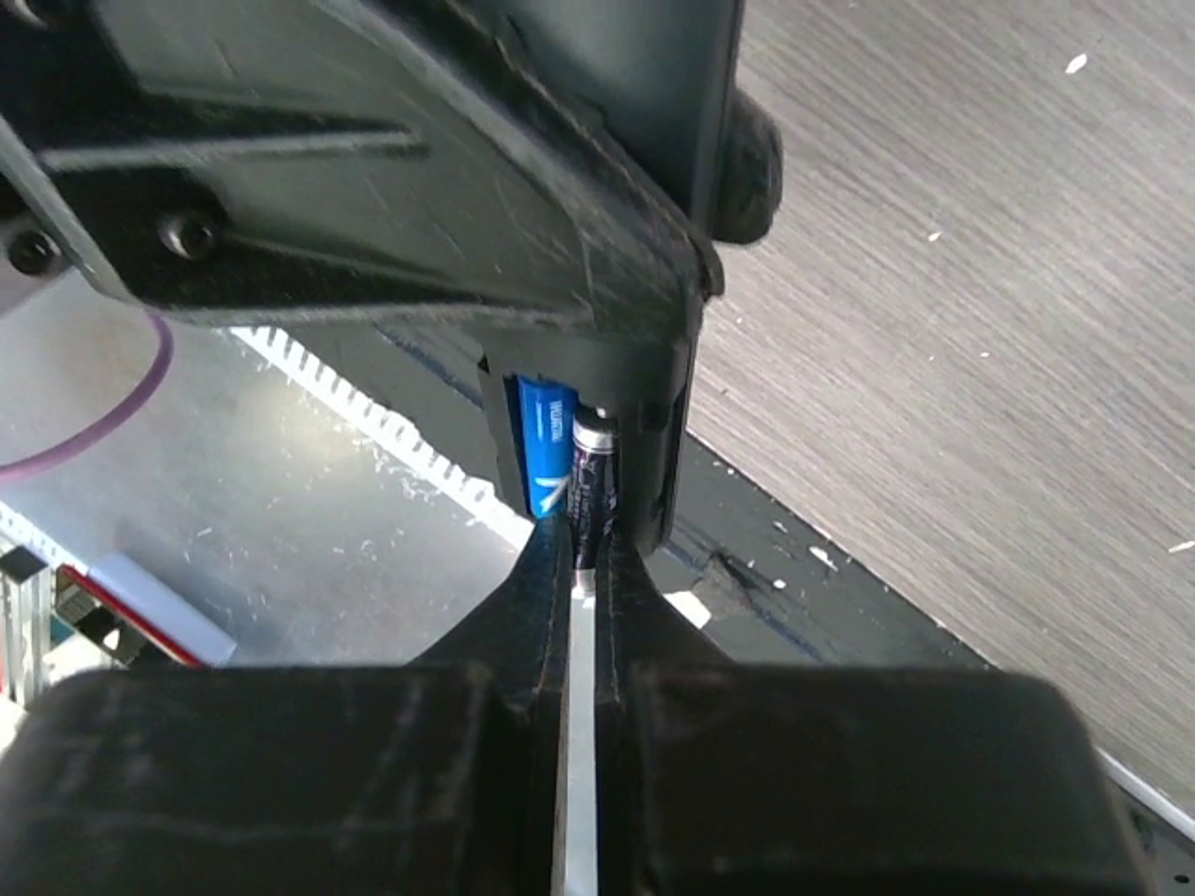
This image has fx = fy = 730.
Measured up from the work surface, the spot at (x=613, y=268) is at 20.7 centimetres.
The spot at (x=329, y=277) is 20.4 centimetres above the work surface.
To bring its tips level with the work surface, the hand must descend 17.4 centimetres.
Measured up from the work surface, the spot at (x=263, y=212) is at 20.4 centimetres.
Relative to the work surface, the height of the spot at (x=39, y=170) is 22.1 centimetres.
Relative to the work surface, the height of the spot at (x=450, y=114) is 21.1 centimetres.
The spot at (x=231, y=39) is 21.1 centimetres above the work surface.
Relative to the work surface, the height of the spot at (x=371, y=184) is 20.7 centimetres.
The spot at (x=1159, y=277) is 0.0 centimetres above the work surface.
